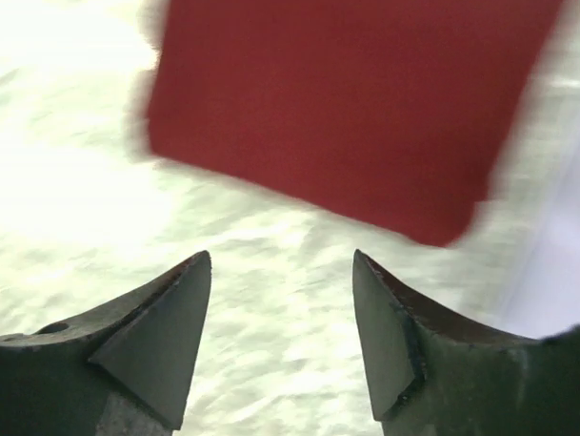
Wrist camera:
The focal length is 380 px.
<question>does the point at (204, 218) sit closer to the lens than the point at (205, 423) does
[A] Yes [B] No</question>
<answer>A</answer>
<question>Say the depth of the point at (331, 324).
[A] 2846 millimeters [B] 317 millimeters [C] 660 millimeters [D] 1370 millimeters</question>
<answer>B</answer>
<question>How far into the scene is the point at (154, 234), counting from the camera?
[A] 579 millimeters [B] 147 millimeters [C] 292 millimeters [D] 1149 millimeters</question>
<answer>C</answer>
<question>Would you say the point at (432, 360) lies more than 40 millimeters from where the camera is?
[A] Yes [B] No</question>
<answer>A</answer>
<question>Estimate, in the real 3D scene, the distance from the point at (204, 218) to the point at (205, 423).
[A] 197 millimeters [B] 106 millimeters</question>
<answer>A</answer>
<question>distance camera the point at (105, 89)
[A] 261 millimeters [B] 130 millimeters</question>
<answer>A</answer>
